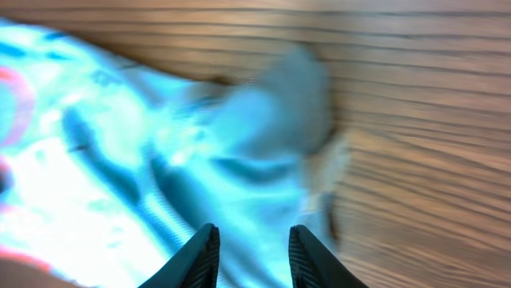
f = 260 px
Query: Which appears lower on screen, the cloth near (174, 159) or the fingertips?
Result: The fingertips.
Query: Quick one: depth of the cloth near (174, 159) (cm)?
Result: 15.7 cm.
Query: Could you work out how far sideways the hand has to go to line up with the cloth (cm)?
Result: 4.8 cm left.
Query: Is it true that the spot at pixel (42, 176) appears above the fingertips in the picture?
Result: Yes.
